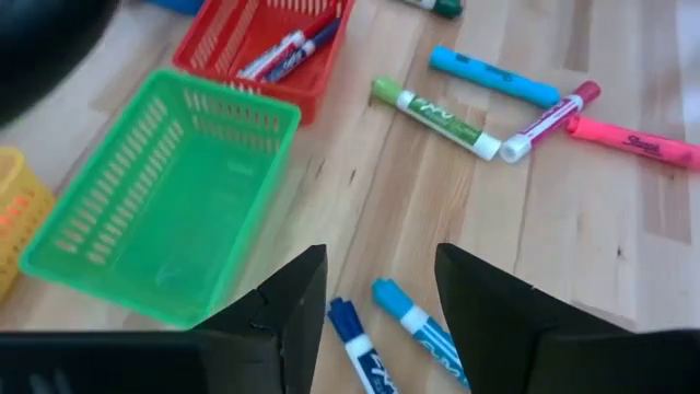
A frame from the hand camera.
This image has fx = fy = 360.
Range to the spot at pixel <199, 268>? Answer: 10.0 inches.
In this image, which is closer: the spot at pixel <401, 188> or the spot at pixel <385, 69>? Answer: The spot at pixel <401, 188>.
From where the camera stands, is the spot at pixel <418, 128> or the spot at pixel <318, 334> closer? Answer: The spot at pixel <318, 334>.
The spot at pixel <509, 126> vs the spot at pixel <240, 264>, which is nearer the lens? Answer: The spot at pixel <240, 264>.
